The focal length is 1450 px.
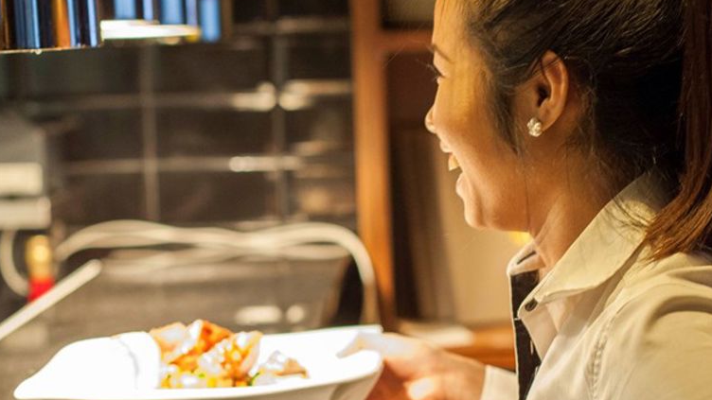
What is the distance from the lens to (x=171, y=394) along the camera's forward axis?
1.64 meters

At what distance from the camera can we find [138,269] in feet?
10.7

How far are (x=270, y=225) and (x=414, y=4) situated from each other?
0.65 m

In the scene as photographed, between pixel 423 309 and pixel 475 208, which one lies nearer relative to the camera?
pixel 475 208

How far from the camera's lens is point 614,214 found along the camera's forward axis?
1330mm

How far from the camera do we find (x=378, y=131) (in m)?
3.51

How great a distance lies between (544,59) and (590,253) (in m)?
0.18

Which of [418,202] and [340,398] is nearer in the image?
[340,398]

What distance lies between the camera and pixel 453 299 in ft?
11.5

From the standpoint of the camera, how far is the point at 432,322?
11.5 feet

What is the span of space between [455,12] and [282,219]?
221 centimetres

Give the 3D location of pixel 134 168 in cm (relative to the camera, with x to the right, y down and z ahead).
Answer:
(-55, -8, 359)

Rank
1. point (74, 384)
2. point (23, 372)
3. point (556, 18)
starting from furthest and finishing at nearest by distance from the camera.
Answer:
point (23, 372) → point (74, 384) → point (556, 18)

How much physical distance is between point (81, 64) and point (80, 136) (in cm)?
18

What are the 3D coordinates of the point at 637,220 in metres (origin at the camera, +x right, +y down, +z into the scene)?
(0.25, 0.02, 1.32)

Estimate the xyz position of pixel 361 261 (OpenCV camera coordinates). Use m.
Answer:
(0.01, 0.15, 3.45)

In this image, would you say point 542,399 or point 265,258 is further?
point 265,258

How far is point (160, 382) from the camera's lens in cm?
177

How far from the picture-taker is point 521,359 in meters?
1.54

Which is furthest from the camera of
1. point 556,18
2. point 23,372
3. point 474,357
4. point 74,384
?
point 474,357

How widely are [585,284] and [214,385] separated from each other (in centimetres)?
58

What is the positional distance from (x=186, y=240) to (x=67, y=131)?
1.33ft

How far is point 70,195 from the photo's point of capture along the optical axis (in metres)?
3.56
